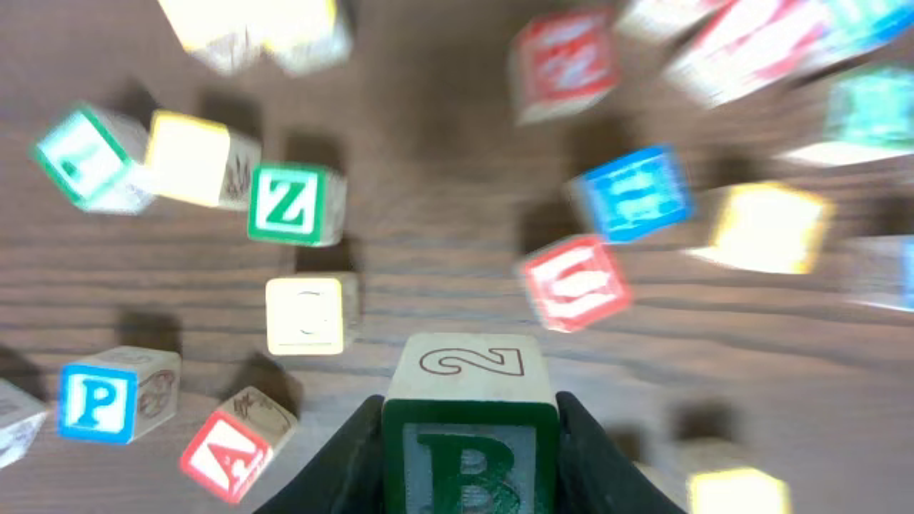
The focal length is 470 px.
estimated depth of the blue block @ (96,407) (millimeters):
186
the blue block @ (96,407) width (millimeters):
31
